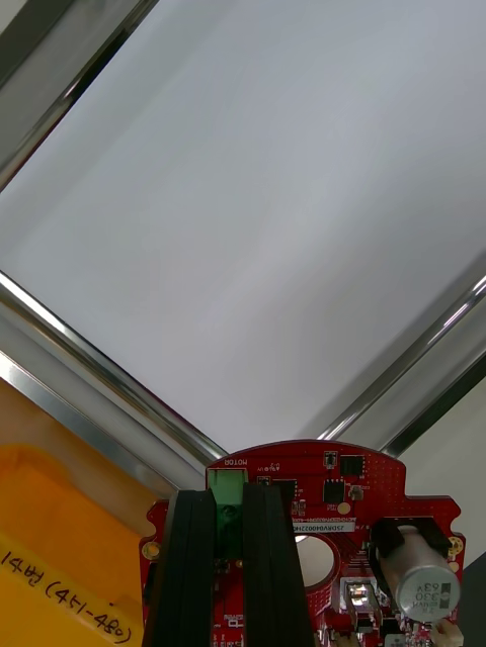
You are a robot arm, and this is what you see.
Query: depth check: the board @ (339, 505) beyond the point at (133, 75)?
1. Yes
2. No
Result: 2.
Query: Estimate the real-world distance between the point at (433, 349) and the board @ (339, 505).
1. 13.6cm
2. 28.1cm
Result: 1.
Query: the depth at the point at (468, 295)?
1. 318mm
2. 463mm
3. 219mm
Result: 3.
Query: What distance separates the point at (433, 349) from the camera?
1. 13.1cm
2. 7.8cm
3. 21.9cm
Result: 3.
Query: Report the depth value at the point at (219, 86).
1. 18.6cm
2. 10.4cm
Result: 1.
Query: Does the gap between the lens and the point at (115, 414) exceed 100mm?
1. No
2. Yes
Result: 2.
